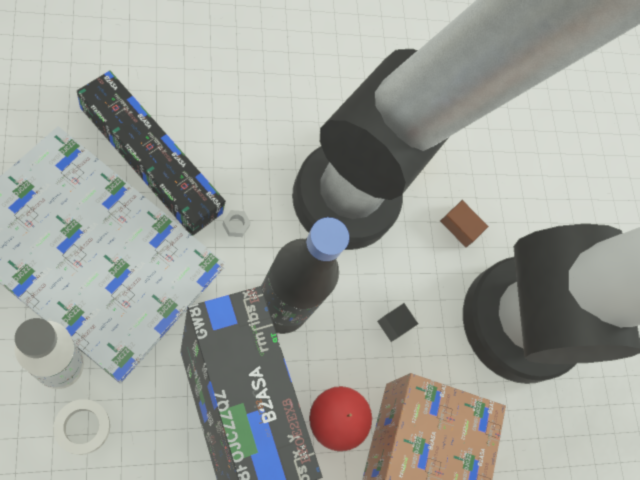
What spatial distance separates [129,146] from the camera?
732 mm

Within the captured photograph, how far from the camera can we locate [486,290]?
772 millimetres

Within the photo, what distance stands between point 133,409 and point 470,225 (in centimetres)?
41.8

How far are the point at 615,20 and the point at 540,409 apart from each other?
0.507 meters

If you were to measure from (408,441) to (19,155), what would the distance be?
1.628 feet

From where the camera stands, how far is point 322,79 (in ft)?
2.808

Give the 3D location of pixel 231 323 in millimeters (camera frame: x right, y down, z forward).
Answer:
(-67, 63, 532)

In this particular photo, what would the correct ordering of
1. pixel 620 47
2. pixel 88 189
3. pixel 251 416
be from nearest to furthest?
pixel 251 416 < pixel 88 189 < pixel 620 47

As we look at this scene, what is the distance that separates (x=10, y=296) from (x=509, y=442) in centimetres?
54.0

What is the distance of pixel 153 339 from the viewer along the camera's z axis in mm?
695

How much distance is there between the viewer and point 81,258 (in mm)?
706

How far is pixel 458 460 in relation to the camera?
0.658 metres

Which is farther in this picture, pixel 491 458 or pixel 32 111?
pixel 32 111

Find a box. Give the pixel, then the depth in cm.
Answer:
(245, 391), 51.8 cm

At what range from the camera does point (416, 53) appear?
0.547 m

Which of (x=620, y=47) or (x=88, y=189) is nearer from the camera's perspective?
(x=88, y=189)

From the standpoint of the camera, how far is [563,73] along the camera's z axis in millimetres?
939

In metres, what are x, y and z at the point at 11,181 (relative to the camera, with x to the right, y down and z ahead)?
(-0.314, -0.060, 0.716)
